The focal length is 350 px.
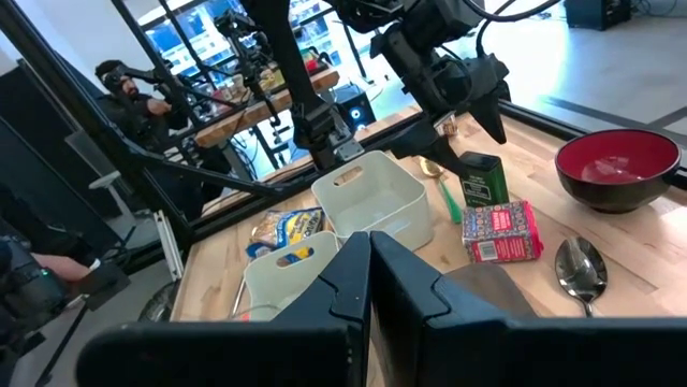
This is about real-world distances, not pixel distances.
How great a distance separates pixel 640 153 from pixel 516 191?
0.483 feet

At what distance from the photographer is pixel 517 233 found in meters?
0.389

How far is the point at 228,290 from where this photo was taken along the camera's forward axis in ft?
1.958

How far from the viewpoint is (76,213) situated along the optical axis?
3.068 meters

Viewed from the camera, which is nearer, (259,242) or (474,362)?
(474,362)

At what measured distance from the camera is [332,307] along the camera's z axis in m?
0.063

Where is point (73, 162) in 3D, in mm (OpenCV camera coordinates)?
(-2440, -266, 3160)

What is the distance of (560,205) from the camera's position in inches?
17.95

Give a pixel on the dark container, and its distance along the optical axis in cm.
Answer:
(480, 177), 46.4 cm

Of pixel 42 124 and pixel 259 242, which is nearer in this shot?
pixel 259 242

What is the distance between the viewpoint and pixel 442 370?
0.172ft

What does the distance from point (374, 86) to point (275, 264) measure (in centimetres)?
350.3

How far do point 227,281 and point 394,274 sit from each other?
601 mm

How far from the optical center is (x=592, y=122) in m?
2.059

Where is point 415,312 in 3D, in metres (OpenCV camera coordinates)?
(0.014, 0.022, 0.063)

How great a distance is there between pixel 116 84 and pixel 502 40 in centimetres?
384.3

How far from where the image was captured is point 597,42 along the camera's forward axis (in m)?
2.923

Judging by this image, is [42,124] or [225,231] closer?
[225,231]
